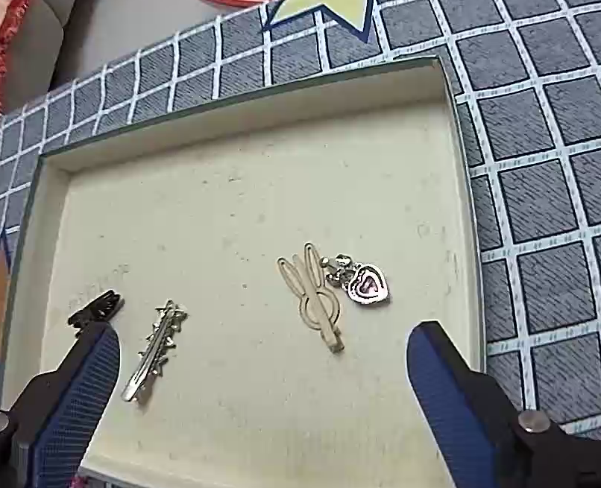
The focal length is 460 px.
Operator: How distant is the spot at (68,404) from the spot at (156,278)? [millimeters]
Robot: 185 mm or so.
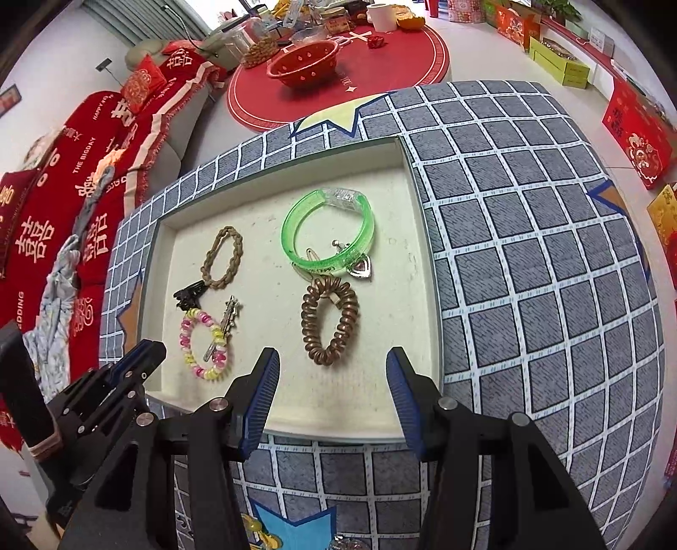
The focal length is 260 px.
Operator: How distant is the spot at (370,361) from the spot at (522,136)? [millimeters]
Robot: 252 mm or so.
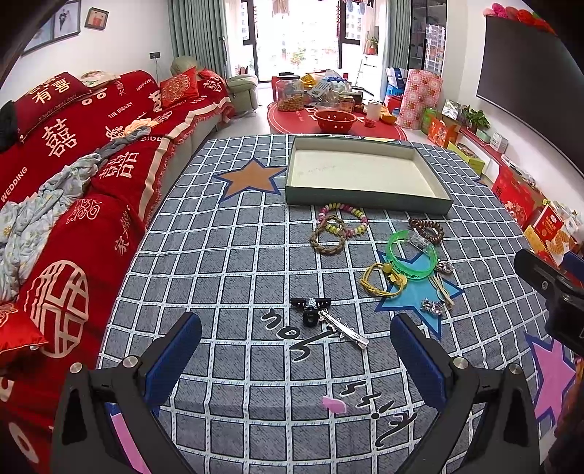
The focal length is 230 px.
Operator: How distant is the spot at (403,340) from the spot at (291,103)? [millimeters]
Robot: 1279 mm or so.
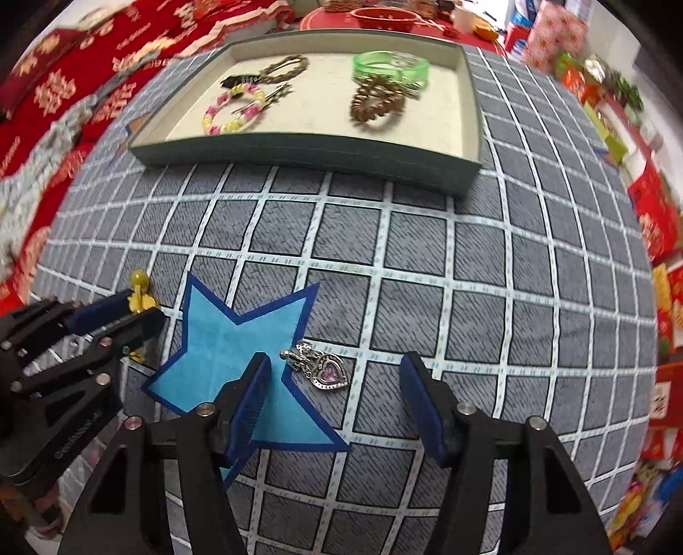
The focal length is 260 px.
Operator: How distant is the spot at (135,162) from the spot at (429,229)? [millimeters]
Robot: 300 mm or so.
